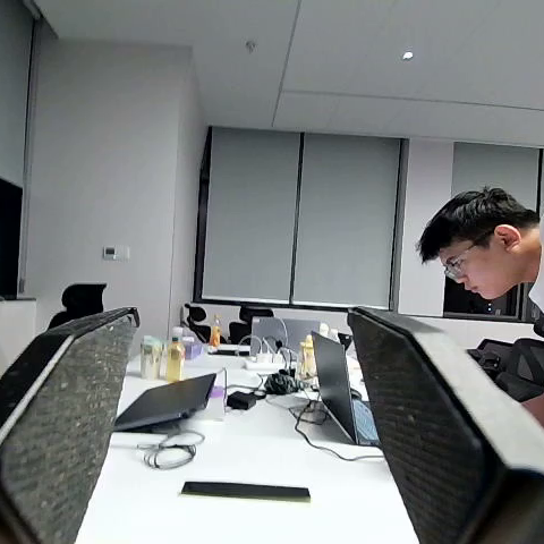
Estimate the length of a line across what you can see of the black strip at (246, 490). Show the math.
Physical size ≈ 21.6 cm
Edge pixels: (183, 487), (309, 494)
Apparent size = √((309 - 183)² + (494 - 487)²) = 126 px
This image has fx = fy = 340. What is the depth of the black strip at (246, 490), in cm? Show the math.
Distance = focal length · physical size / apparent size = 340 · 21.6 / 126 = 58.3 cm
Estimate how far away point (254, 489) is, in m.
0.59
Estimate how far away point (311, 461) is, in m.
0.70
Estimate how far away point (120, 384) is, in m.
0.09
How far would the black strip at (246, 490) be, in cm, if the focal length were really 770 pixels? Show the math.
Distance = focal length · physical size / apparent size = 770 · 21.6 / 126 = 132.0 cm
